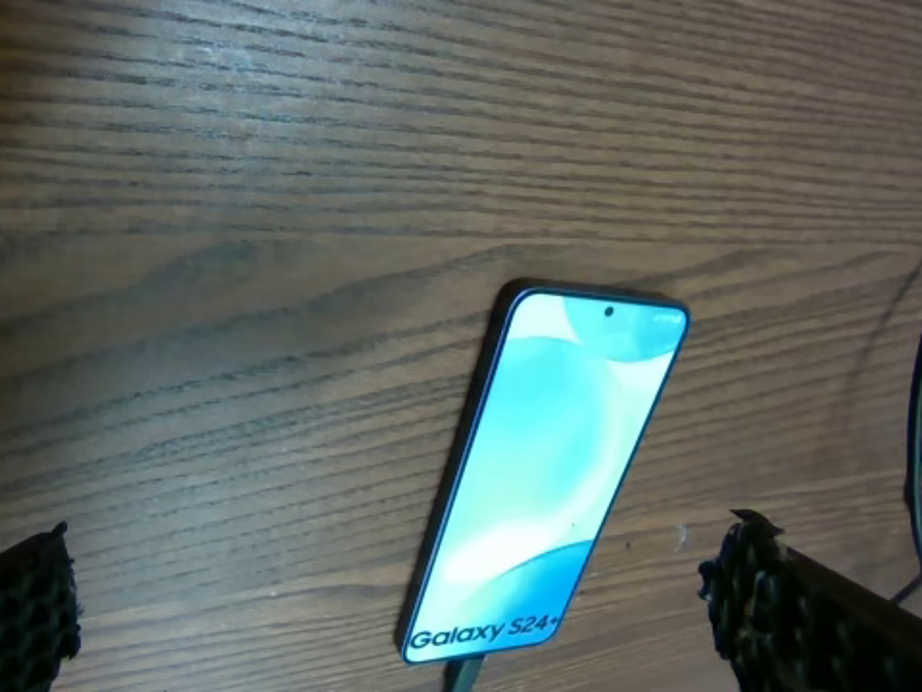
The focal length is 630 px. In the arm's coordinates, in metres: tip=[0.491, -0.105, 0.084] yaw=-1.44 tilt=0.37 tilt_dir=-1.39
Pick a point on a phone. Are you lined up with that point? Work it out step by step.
Phone: pixel (581, 346)
Going straight down, the gripper lands at: (255, 340)
Error right in the image ≈ 0.104 m
Error up in the image ≈ -0.015 m
Image right, in the arm's axes = (cos(yaw), sin(yaw)) = (cos(-1.44), sin(-1.44)) = (0.130, -0.991)
Image up, in the arm's axes = (-sin(yaw), cos(yaw)) = (0.991, 0.130)
Move = error right × image right + error up × image up = 0.104 × (0.130, -0.991) + (-0.015) × (0.991, 0.130) = (-0.001, -0.105) m
Target = tip + move = (0.491, -0.105) + (-0.001, -0.105) = (0.490, -0.210) m
Length of the move = √((-0.001)² + (-0.105)²) = 0.105 m
Lined up (within 0.02 m)? 0.105 ≥ 0.02, so no
